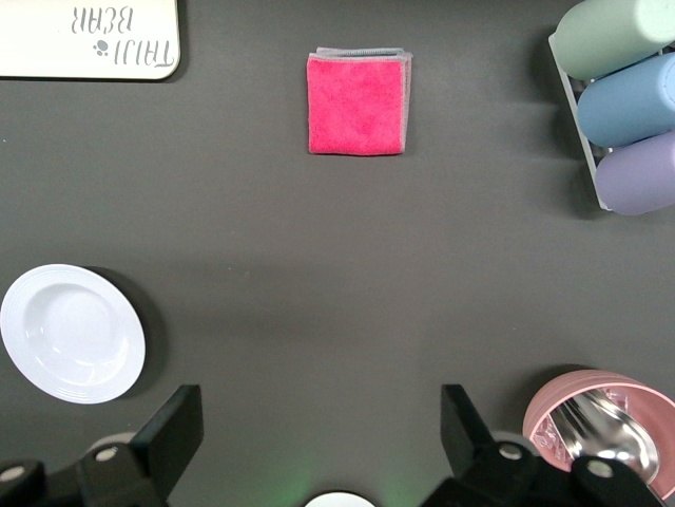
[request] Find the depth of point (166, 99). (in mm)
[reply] That's 534 mm.
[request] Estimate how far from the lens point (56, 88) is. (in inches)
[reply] That's 21.4 in.
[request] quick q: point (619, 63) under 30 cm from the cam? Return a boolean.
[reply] False
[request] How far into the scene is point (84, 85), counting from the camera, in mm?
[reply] Around 539 mm.
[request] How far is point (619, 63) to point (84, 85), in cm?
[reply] About 62.9 cm.
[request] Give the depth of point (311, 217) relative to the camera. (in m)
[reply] I'd say 0.555 m.
